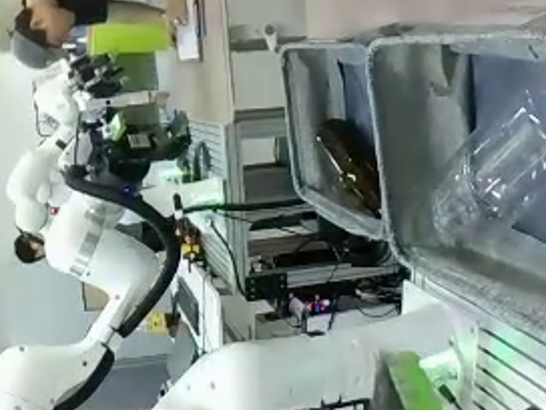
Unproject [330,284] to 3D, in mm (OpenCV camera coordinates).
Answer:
(219, 297, 2738)

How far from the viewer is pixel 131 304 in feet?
3.538

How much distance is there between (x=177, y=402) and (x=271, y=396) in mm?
128

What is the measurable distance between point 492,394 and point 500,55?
1.669 ft

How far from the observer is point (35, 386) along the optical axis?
0.989m

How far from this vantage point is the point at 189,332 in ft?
10.213

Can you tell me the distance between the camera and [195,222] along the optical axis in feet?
8.666

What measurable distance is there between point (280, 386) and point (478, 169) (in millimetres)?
427

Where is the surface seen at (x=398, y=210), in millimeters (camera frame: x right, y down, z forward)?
(125, 5, 720)

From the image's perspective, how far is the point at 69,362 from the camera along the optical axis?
101.9cm

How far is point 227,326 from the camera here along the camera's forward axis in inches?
103.94

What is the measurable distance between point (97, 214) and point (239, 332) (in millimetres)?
1690

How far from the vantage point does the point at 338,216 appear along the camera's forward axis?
918 millimetres

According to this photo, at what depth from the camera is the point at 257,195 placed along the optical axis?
2.626m

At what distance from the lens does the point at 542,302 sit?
0.540 metres

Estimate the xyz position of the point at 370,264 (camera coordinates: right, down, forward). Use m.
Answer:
(0.367, 0.220, 2.714)
